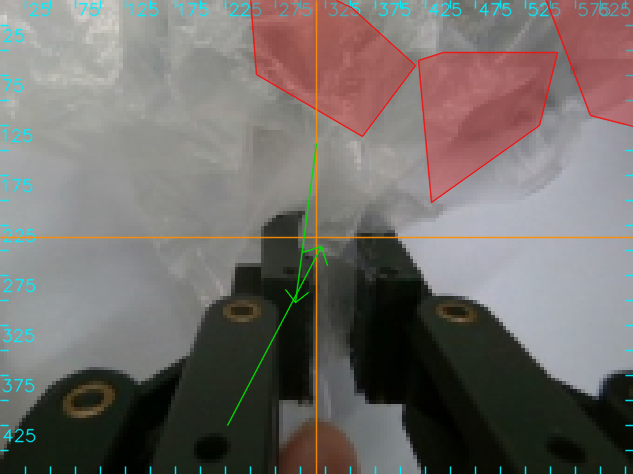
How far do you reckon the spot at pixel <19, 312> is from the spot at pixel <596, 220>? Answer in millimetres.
170 mm
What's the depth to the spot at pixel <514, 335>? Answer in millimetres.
126 mm
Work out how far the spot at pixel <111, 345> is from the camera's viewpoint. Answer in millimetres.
103 mm
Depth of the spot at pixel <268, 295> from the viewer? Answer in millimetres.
79 mm
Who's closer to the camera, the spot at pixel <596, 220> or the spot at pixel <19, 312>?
the spot at pixel <19, 312>
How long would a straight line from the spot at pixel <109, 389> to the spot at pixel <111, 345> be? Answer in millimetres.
50 mm
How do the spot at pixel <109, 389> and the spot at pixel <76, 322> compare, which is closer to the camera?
the spot at pixel <109, 389>
